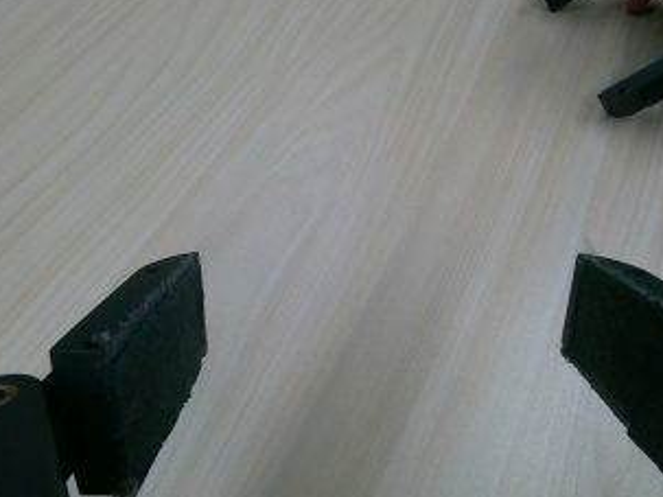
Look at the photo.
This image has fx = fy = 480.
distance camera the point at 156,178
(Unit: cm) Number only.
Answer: 24.5
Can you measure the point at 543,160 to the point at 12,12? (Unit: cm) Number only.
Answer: 33.7
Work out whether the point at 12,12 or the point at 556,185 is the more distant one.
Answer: point at 12,12
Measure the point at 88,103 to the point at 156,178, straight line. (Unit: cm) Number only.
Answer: 6.9
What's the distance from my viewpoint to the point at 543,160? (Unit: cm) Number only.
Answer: 25.3
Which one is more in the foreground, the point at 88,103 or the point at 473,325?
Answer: point at 473,325
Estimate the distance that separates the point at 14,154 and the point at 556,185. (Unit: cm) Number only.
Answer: 28.5
